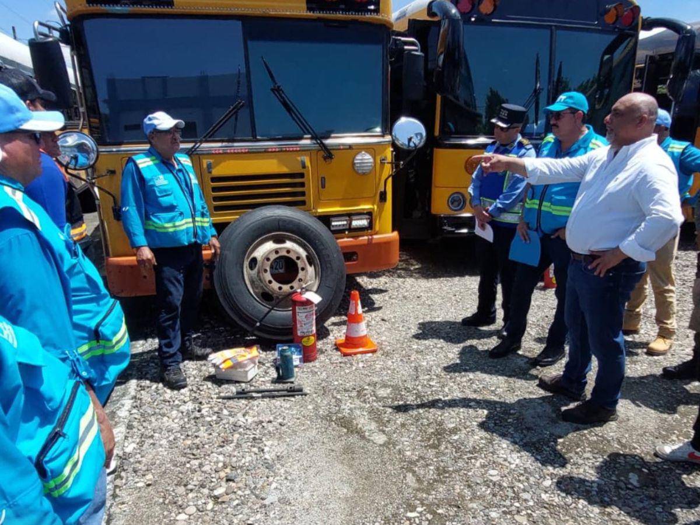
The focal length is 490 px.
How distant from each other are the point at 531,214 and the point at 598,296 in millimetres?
954

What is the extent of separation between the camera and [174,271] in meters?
3.62

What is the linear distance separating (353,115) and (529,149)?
1.58 metres

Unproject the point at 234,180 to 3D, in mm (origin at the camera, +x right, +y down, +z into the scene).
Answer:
(-1003, -713, 4305)

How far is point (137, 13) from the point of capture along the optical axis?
12.5 ft

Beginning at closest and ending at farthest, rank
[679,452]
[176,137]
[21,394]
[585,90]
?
1. [21,394]
2. [679,452]
3. [176,137]
4. [585,90]

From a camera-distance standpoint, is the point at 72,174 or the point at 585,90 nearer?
the point at 72,174

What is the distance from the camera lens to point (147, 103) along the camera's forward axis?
399 centimetres

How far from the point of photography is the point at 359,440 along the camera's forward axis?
3037 millimetres

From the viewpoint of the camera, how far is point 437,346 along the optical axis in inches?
169

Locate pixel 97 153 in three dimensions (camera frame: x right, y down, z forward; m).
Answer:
(-1.87, -0.81, 3.66)

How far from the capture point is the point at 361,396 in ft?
11.6

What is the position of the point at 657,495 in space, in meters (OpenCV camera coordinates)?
(1.59, 1.21, 2.56)

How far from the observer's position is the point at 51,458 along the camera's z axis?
3.96 feet

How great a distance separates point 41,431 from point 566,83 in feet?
20.6

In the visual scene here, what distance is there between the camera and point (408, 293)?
568cm

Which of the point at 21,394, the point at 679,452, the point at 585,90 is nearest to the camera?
the point at 21,394

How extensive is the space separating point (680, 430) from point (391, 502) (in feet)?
6.45

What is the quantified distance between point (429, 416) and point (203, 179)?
2.65 m

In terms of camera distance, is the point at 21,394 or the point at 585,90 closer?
the point at 21,394

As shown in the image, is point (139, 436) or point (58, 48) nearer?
point (139, 436)

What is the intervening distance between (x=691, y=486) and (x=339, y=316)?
3.15 m

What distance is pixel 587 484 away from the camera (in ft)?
8.64
